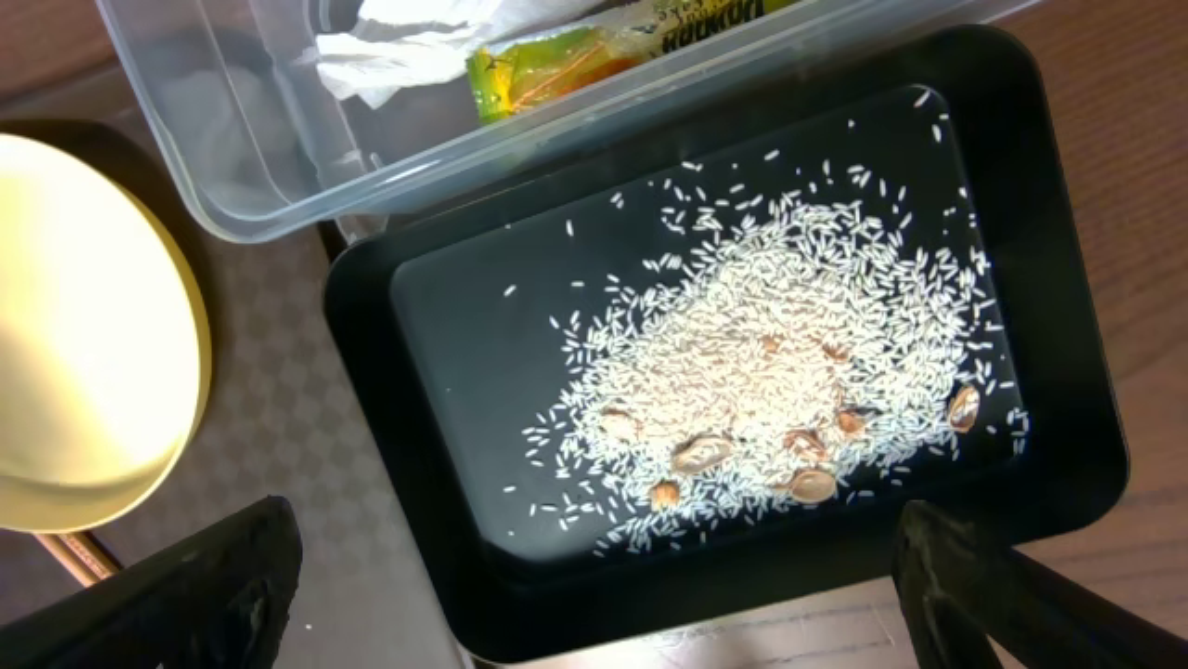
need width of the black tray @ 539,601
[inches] 10.8in
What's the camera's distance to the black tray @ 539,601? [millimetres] 286mm
